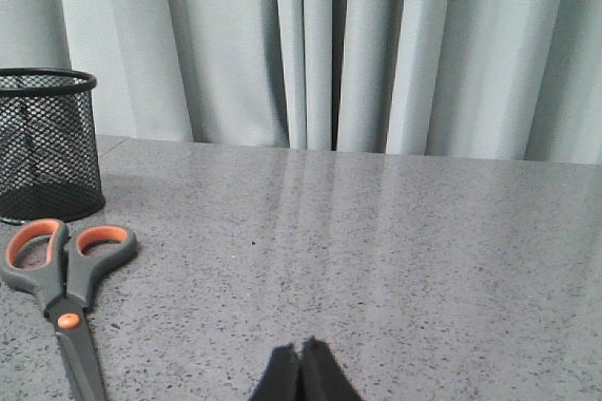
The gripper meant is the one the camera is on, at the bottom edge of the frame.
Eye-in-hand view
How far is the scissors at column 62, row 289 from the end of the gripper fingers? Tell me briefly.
My estimate: 21.1 centimeters.
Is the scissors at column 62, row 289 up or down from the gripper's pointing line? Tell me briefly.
Move down.
